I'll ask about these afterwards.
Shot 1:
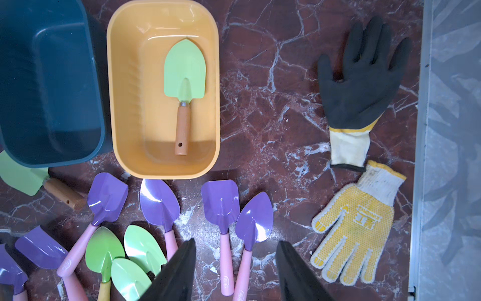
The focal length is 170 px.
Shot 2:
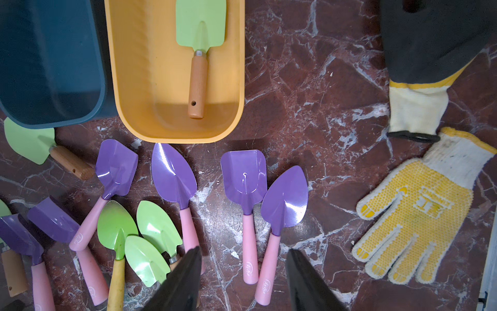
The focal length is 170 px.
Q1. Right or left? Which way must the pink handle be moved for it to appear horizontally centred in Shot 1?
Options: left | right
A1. right

